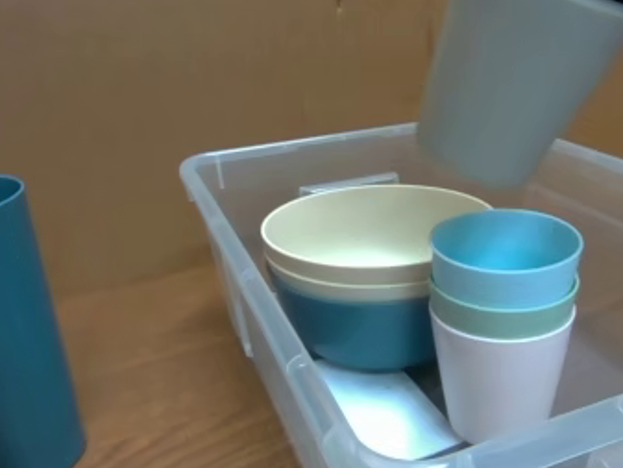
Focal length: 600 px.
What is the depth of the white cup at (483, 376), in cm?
31.3
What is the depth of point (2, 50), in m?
0.475
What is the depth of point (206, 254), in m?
0.616
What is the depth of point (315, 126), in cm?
60.6
